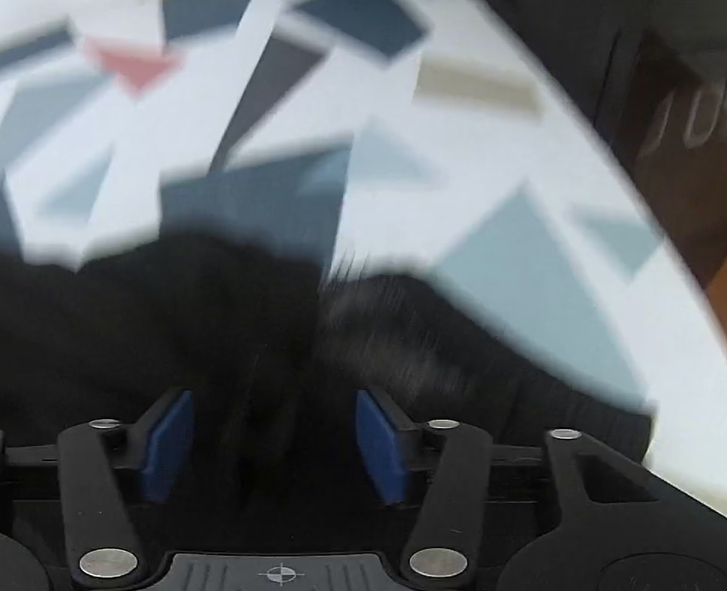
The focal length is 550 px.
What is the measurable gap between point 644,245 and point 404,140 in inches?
5.87

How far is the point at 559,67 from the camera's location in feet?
1.193

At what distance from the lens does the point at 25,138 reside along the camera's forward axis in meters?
0.341

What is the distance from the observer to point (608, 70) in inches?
12.43

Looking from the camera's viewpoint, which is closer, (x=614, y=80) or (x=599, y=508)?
(x=599, y=508)

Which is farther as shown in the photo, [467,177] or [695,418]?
[467,177]

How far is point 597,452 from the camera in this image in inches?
3.43

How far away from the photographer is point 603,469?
0.276 feet

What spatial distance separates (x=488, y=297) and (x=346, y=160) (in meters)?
0.114

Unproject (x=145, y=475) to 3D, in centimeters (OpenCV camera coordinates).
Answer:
(-3.6, 3.1, 8.6)

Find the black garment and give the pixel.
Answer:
(1, 334)

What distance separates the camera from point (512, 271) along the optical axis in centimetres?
26.7

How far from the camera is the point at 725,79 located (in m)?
0.329

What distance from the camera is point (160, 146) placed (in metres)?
0.322

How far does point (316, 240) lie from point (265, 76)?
150 millimetres

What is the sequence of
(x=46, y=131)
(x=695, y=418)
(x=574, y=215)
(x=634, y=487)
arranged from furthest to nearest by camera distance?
(x=46, y=131)
(x=574, y=215)
(x=695, y=418)
(x=634, y=487)

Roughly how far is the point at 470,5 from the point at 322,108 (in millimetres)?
180

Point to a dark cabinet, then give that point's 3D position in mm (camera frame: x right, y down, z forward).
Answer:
[675, 28], at (196, -154, 274)

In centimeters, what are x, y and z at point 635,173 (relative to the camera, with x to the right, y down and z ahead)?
(21.0, -8.9, 38.6)
